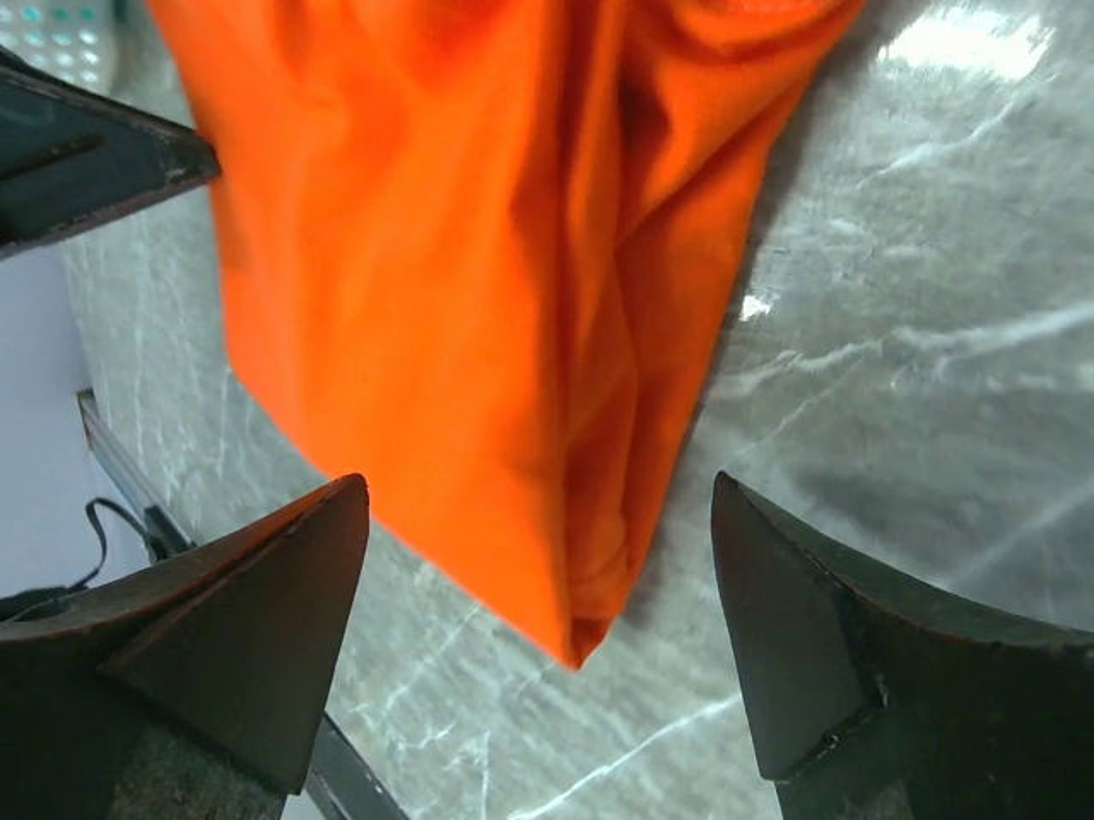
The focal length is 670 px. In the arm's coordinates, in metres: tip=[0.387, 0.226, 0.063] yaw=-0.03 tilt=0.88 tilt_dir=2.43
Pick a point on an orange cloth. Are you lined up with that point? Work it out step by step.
Orange cloth: pixel (484, 200)
Going straight down, the gripper lands at: (584, 467)
Gap right in the image: about -0.009 m
Gap up in the image: about 0.062 m
Image right, in the arm's axes = (cos(yaw), sin(yaw)) = (cos(-0.03), sin(-0.03)) = (1.000, -0.030)
Image up, in the arm's axes = (-sin(yaw), cos(yaw)) = (0.030, 1.000)
Move = gap right * image right + gap up * image up = -0.009 * (1.000, -0.030) + 0.062 * (0.030, 1.000) = (-0.007, 0.062) m
New position = tip + move = (0.387, 0.226) + (-0.007, 0.062) = (0.380, 0.288) m
Length of the move = sqrt((-0.007)^2 + 0.062^2) = 0.062 m
Lined up (within 0.02 m)? 0.062 >= 0.02, so no
